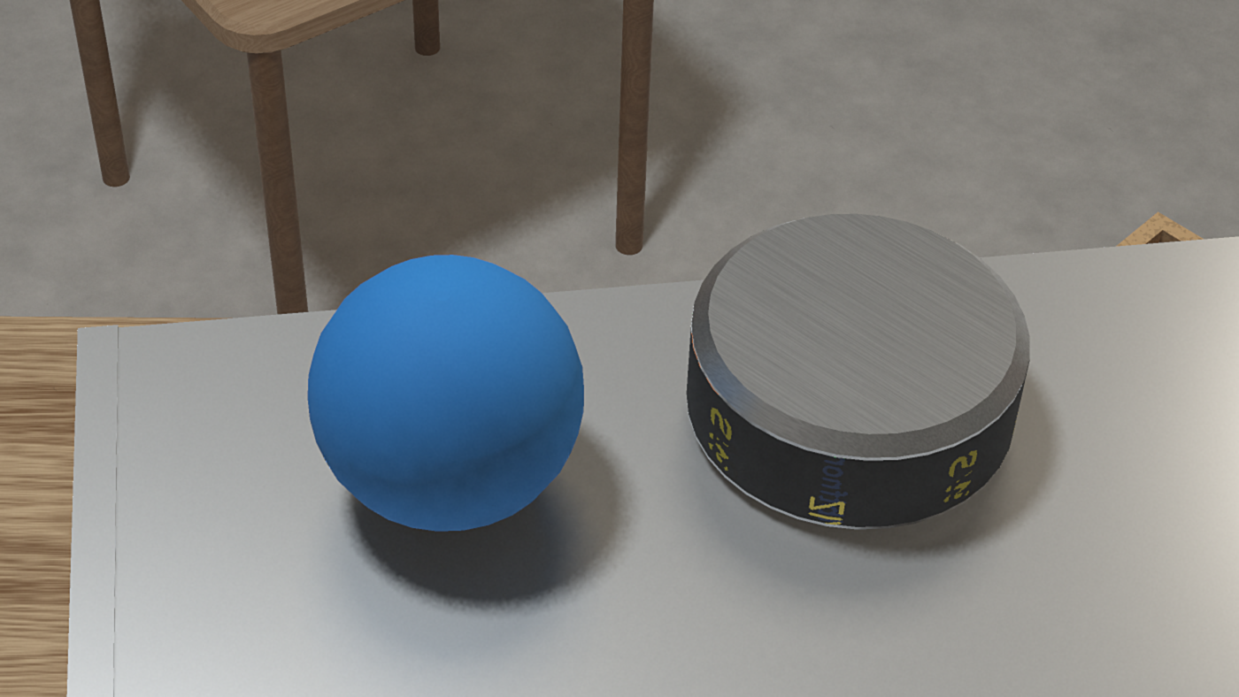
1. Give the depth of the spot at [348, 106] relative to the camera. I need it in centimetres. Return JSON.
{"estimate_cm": 248}
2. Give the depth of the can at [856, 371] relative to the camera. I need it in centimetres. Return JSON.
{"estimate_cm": 57}
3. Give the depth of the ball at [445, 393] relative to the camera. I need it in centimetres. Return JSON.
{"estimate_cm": 53}
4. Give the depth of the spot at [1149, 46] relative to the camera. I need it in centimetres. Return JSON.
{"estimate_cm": 258}
